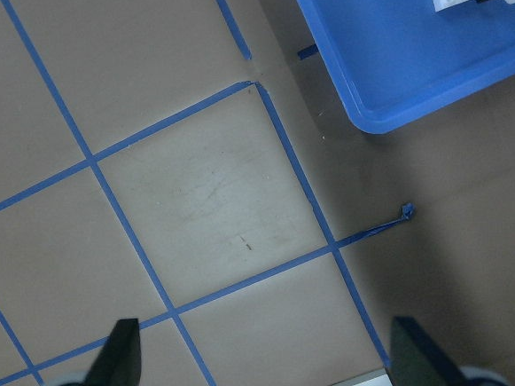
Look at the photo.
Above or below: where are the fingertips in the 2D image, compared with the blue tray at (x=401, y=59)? below
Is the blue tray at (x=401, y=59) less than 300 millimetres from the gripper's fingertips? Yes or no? no
